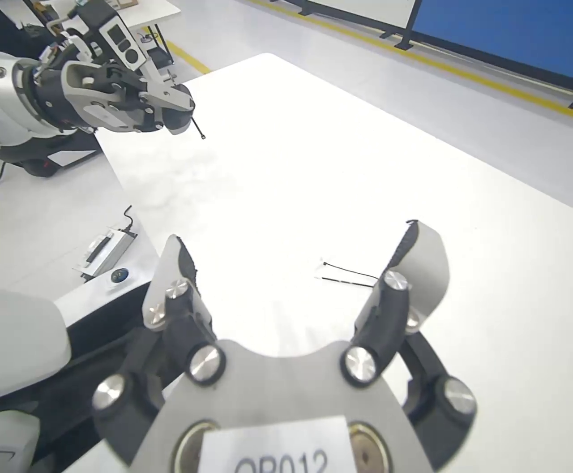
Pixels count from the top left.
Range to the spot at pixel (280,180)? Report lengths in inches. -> 15.8in.
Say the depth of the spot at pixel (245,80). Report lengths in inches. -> 23.6in.
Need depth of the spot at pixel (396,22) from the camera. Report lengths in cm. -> 193.6cm.
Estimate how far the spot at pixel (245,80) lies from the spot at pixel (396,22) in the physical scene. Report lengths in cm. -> 234.0cm.
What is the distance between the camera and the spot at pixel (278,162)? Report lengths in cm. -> 42.6cm.
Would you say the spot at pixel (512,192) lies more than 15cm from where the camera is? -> Yes.
